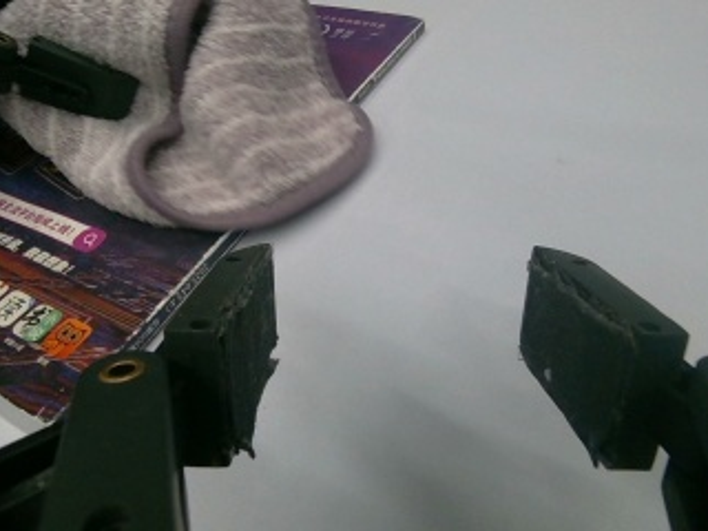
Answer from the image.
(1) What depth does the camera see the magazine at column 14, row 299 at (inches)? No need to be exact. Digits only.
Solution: 6
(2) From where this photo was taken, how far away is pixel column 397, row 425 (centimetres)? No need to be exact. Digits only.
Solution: 13
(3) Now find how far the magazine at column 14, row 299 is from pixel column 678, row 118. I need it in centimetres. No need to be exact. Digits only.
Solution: 26
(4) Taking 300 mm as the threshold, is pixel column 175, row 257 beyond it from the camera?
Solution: no
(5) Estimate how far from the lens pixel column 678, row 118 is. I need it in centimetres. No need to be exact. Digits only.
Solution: 20
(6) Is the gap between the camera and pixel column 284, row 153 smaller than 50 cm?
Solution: yes
